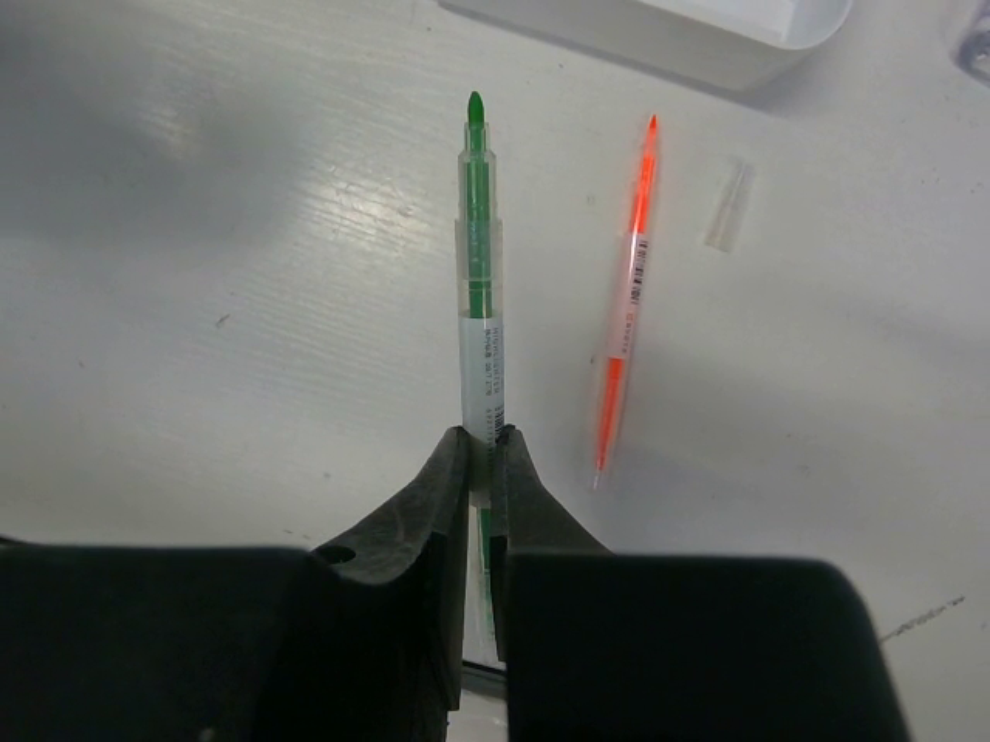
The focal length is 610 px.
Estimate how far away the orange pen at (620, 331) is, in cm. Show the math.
Physical size ≈ 14.7 cm
Endpoints: (596, 487), (655, 116)
Size in the image = √((655 - 596)² + (487 - 116)²) = 376 px
Distance from the camera = focal length × physical size / size in the image = 610 × 14.7 / 376 = 23.8 cm
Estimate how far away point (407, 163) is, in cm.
23.0
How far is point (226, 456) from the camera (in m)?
0.241
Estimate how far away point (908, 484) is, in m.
0.253
